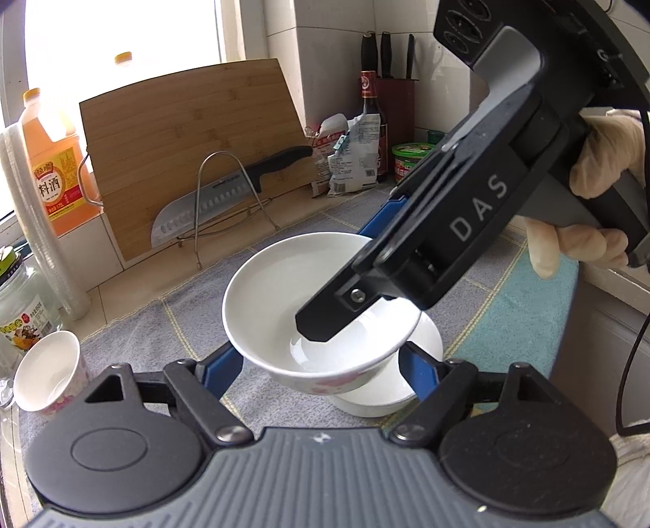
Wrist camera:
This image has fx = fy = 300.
| camera range to the spot at 530,323 | 11.0in |
| camera range to the spot at 319,80 | 21.7in |
| camera range to the spot at 345,219 | 19.7in |
| the spot at 333,59 distance to camera | 21.4in |
| nearest to cam (the spot at 468,190|the spot at 195,51) | the spot at 468,190 |
| the spot at 312,53 camera distance | 20.0in |
